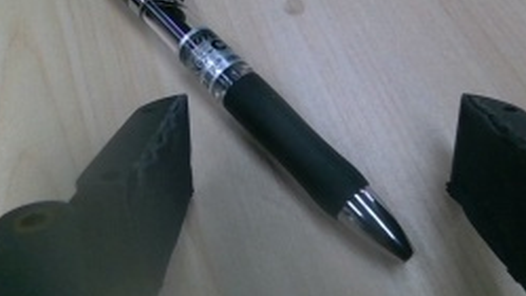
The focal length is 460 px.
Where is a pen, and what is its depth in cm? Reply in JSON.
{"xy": [231, 81], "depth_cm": 11.1}
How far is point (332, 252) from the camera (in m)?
0.100
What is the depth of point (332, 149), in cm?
10.4
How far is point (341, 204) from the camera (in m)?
0.097
